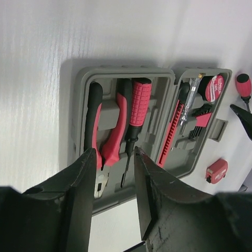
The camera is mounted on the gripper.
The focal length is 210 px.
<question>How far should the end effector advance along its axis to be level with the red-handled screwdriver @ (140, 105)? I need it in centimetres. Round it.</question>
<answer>9 centimeters.</answer>
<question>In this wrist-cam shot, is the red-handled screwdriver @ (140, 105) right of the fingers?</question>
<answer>Yes.</answer>
